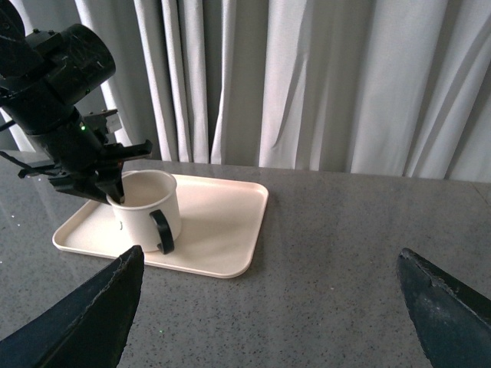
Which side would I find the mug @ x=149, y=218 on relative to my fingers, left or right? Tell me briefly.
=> The mug @ x=149, y=218 is positioned to the gripper's left.
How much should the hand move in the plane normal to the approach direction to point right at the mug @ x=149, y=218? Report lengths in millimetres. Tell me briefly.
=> Move 132 millimetres to the left and 159 millimetres down.
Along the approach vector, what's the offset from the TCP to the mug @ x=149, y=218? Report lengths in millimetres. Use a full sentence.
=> For the fingertips to be even with the mug @ x=149, y=218, the arm must advance 242 millimetres.
